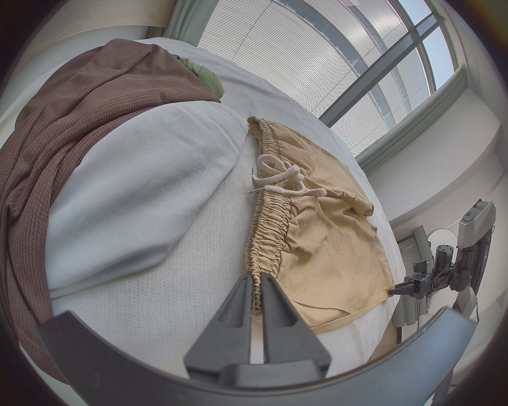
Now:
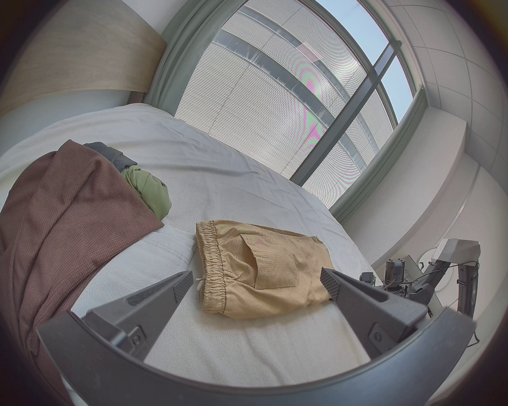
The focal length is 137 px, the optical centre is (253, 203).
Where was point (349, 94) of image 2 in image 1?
[387, 46]
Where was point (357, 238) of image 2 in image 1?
[376, 194]
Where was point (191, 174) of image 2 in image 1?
[231, 84]
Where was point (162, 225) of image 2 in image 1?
[219, 101]
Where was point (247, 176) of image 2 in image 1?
[281, 100]
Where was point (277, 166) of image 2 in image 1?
[303, 105]
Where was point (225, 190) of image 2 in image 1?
[264, 102]
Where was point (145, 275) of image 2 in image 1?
[212, 122]
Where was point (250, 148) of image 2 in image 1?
[279, 81]
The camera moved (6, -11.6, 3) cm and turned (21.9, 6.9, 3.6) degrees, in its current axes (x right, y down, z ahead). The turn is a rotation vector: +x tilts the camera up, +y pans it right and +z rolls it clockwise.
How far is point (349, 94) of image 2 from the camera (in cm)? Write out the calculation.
In image 1: (387, 46)
Lens distortion: too large to triangulate
Depth: about 101.8 cm
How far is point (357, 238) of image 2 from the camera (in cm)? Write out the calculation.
In image 1: (376, 194)
Lens distortion: too large to triangulate
Depth: about 160.7 cm
